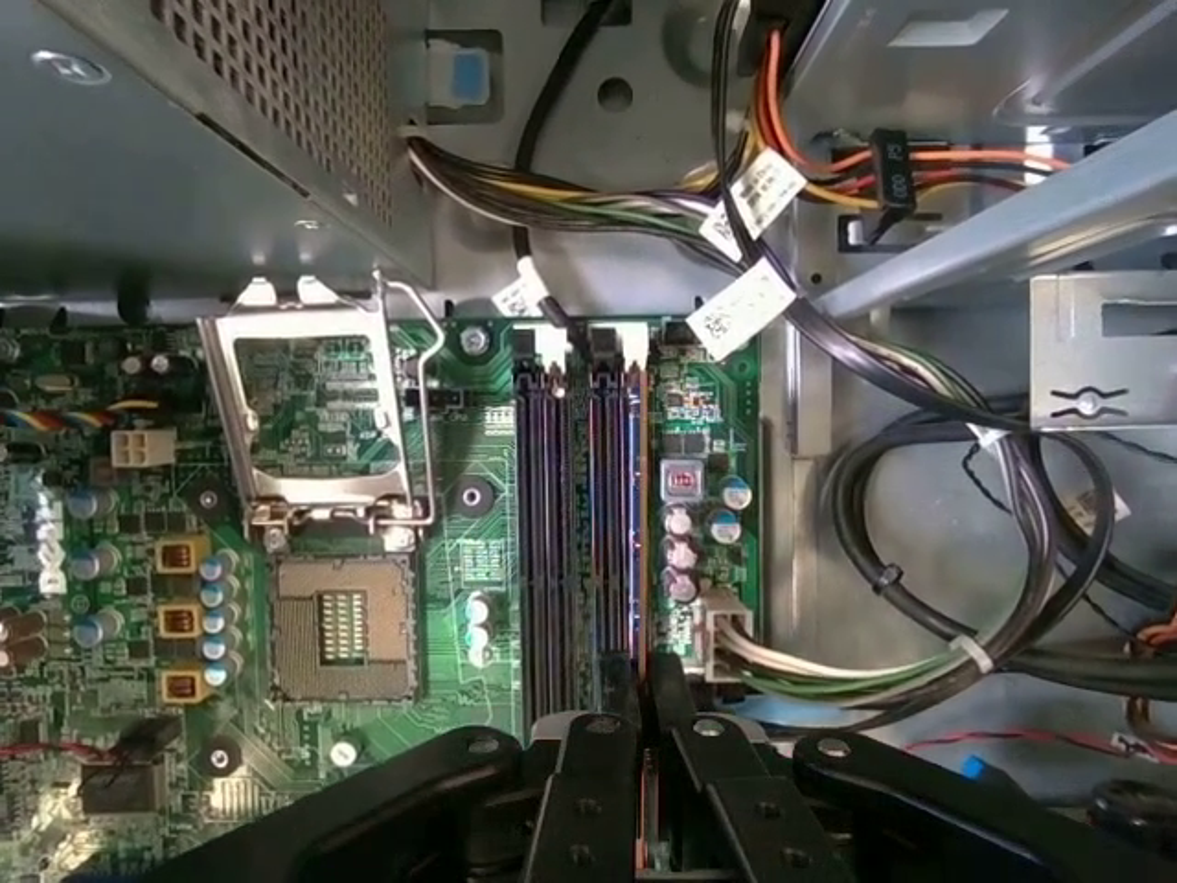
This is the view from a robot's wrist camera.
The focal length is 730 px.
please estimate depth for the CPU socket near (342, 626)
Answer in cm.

Estimated at 20.5 cm.

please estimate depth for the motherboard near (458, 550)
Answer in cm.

Estimated at 20.4 cm.

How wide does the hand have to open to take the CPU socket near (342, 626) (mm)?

I'd say 39 mm.

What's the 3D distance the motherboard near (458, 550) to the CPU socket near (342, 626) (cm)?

Best guess: 3.9 cm.

